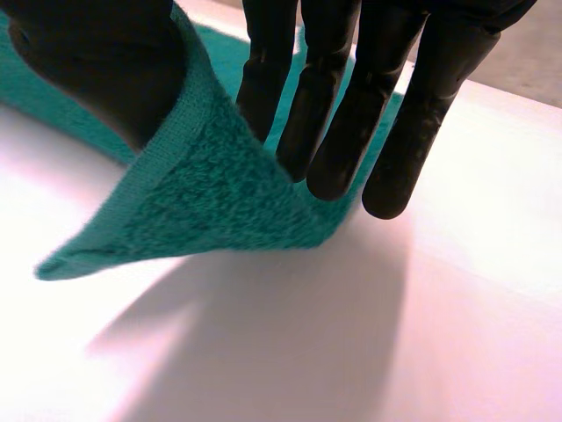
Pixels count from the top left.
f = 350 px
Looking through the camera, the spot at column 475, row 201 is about 12.1 inches away.
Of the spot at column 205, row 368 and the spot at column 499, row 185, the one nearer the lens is the spot at column 205, row 368.
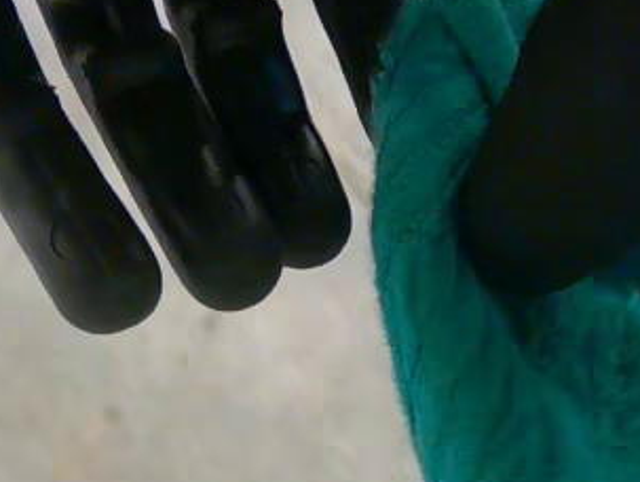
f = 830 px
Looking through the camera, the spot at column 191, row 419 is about 23.8 inches away.
